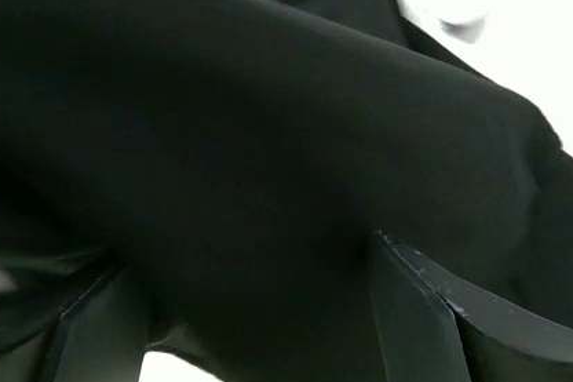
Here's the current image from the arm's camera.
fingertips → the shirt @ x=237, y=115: 4 cm
